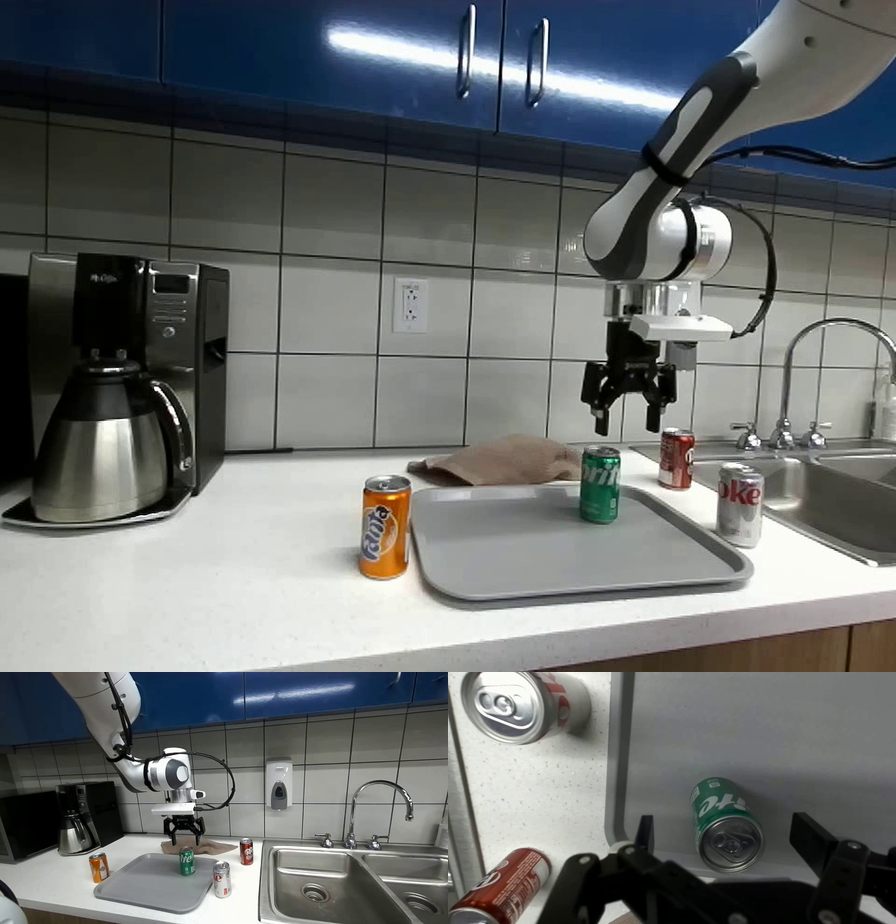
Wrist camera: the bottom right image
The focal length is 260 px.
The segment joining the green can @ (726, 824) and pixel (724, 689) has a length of 14.6 centimeters.
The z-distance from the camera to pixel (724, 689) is 26.1 centimeters.
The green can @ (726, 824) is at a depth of 19.9 centimeters.
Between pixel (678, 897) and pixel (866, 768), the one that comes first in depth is pixel (678, 897).
